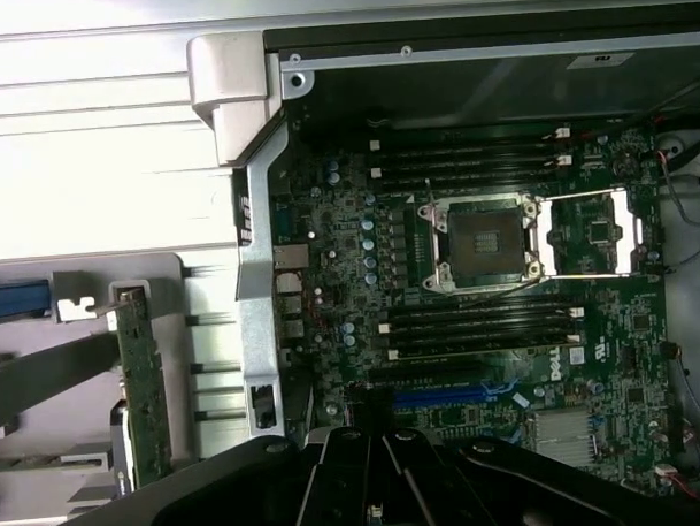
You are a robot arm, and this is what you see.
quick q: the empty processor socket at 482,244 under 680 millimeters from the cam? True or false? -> True.
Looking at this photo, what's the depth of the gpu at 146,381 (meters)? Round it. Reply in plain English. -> The distance between the lens and the gpu at 146,381 is 0.31 meters.
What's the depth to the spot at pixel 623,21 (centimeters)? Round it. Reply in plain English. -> The spot at pixel 623,21 appears at a camera distance of 21 centimeters.
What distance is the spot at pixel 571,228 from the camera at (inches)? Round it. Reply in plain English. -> The spot at pixel 571,228 appears at a camera distance of 14 inches.
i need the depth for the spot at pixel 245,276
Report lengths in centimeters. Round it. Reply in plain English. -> From the lens, the spot at pixel 245,276 is about 21 centimeters away.
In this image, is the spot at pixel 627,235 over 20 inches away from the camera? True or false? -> False.
